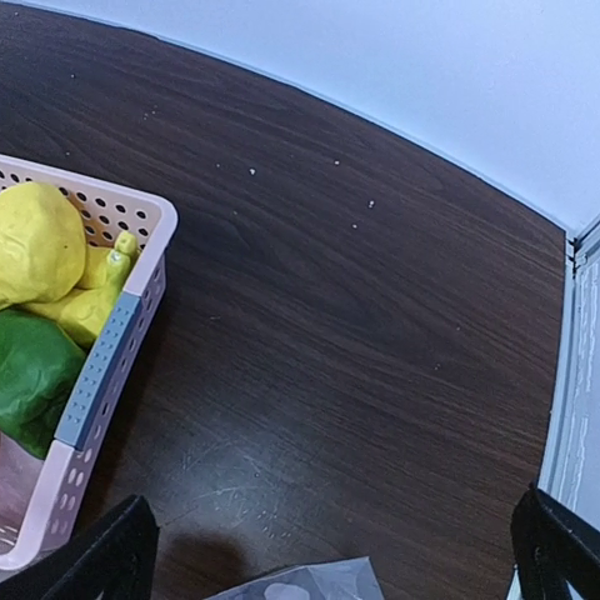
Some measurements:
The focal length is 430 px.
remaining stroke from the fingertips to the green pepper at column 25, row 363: 0.080 m
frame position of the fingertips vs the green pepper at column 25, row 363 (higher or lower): lower
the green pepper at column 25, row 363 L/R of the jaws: left
